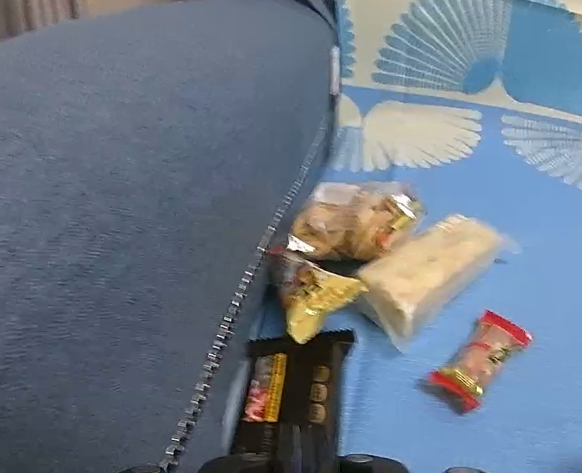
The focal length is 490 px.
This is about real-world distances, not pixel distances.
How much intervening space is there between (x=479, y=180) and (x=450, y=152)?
6.3 centimetres

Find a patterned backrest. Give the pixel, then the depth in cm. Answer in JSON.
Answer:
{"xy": [546, 12], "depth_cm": 46.7}

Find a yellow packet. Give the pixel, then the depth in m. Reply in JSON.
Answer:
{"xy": [312, 293], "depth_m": 0.229}

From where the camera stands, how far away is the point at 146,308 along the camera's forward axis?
0.14m

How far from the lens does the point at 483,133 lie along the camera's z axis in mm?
512

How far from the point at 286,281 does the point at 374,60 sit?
1.197ft

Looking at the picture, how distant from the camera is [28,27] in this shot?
641 mm

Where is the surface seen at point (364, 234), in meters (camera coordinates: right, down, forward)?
(0.042, -0.002, 0.274)

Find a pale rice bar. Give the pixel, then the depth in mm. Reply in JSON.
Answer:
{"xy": [426, 276], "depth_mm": 256}

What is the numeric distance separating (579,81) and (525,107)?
0.260 ft

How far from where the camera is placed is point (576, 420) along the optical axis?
19.4cm

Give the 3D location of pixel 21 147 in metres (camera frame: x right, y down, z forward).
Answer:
(-0.070, -0.026, 0.111)

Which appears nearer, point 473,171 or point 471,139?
point 473,171

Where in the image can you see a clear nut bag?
(354, 219)

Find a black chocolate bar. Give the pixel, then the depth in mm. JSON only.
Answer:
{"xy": [293, 390], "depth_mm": 204}

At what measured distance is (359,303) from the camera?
0.26m

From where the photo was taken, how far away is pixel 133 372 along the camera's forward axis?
5.07 inches

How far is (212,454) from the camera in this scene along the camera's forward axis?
0.18 meters

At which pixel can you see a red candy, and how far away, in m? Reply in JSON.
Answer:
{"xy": [478, 369], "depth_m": 0.211}

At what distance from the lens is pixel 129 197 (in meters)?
0.14

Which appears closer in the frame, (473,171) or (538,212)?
(538,212)

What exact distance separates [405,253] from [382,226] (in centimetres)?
2.0

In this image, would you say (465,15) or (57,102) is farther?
(465,15)
